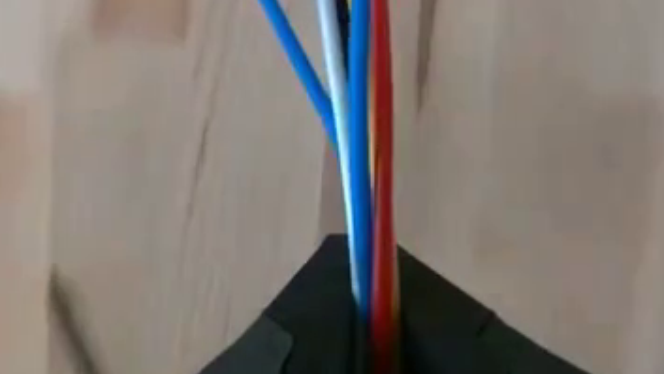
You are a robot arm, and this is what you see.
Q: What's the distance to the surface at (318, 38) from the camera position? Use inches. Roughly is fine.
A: 6
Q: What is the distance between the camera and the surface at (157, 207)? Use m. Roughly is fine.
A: 0.18
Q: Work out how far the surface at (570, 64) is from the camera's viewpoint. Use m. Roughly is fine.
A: 0.16
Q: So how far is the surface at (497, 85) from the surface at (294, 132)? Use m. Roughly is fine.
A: 0.05
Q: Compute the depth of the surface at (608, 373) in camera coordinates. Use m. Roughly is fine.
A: 0.17
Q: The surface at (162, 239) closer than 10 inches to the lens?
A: yes
